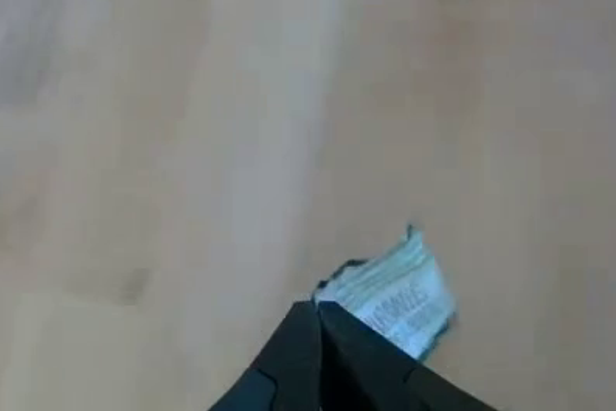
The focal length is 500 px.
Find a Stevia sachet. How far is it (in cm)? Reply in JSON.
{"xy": [399, 301], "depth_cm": 14.5}
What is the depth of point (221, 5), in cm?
18.1
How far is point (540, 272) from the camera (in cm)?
14.5
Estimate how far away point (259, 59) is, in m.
0.17
